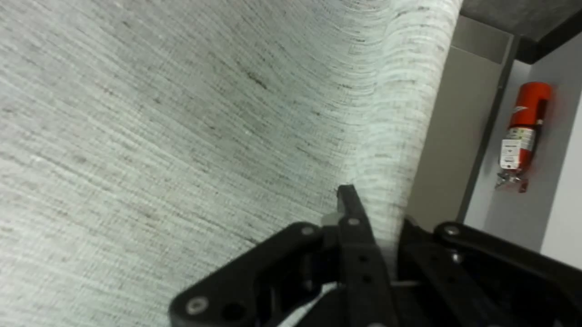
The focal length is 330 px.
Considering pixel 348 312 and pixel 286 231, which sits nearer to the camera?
pixel 348 312

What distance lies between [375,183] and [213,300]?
0.273 ft

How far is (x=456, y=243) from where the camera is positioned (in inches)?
4.48

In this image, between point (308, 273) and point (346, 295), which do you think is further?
point (308, 273)

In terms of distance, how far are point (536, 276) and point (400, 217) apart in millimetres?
44

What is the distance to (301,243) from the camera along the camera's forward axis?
0.113 m

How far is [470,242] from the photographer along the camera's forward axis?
113 mm

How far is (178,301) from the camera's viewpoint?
0.088 m

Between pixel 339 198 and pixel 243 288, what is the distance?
7.5 centimetres

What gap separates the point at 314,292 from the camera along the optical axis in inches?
4.85

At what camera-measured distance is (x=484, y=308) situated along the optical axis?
0.250ft

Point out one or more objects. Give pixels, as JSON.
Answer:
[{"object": "red fire extinguisher", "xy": [527, 122]}]

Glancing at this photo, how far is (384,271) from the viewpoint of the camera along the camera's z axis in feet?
0.305

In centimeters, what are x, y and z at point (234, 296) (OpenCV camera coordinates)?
(-1.6, 3.6, 9.0)

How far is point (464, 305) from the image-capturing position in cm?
7.7

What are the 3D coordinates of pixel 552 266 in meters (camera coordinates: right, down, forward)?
(0.078, 0.031, 0.100)

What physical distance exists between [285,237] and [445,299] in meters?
0.053
